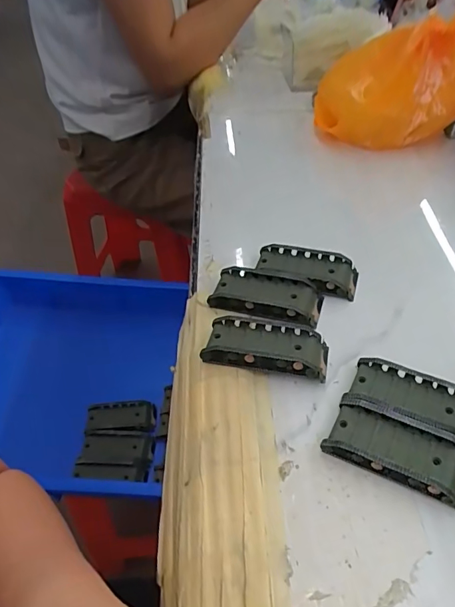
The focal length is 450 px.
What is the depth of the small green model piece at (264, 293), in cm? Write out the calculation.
Endpoints: (216, 284), (322, 306)
Real size ≈ 9.7 cm
Size in pixels = √((322 − 216)² + (306 − 284)²) = 108 px
Distance = focal length × real size ÷ size in pixels = 450 × 9.7 ÷ 108 = 40.4 cm
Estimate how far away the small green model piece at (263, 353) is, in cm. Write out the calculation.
Endpoints: (209, 337), (327, 357)
Real size ≈ 9.7 cm
Size in pixels = √((327 − 209)² + (357 − 337)²) = 120 px
Distance = focal length × real size ÷ size in pixels = 450 × 9.7 ÷ 120 = 36.4 cm
